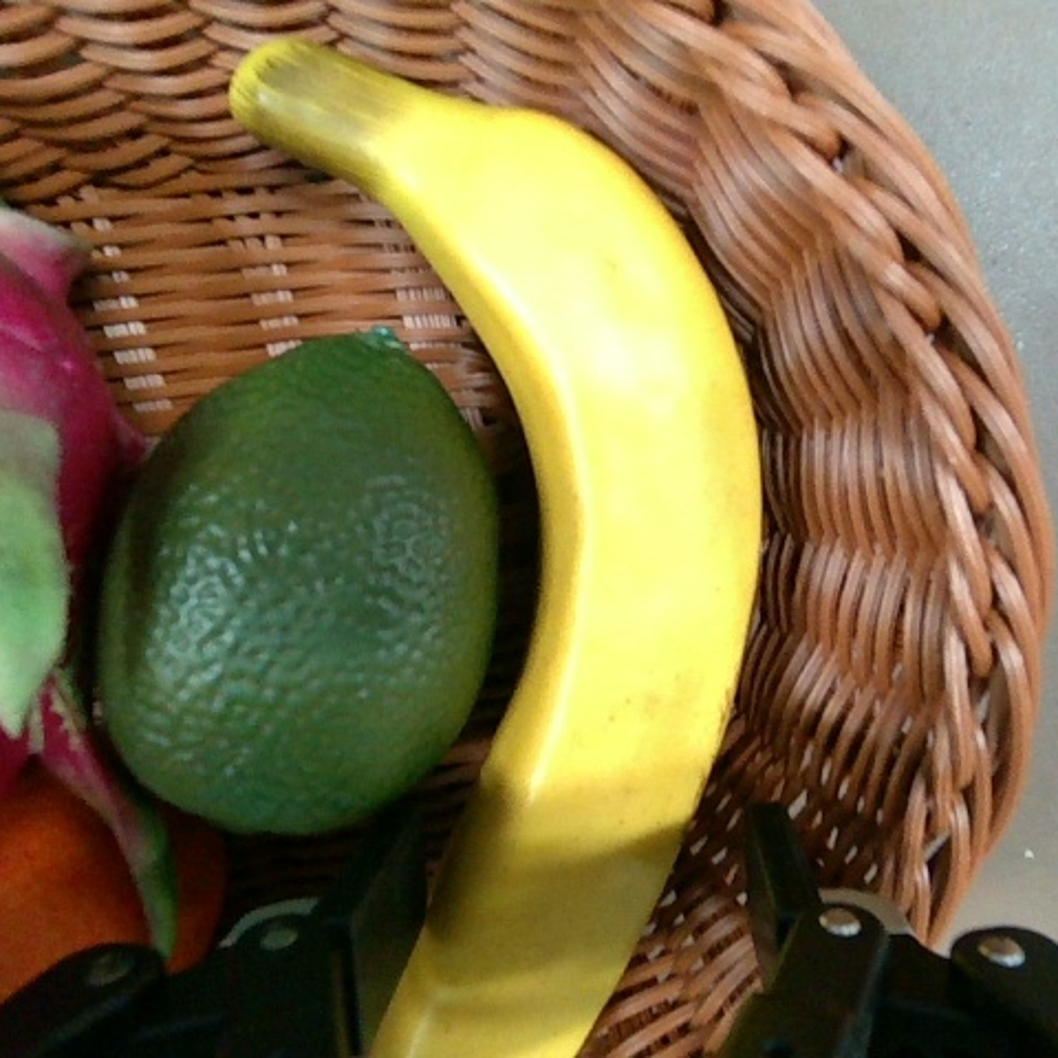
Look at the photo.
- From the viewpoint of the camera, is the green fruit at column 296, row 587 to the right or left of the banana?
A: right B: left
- B
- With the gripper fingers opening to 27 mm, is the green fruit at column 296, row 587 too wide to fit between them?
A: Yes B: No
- A
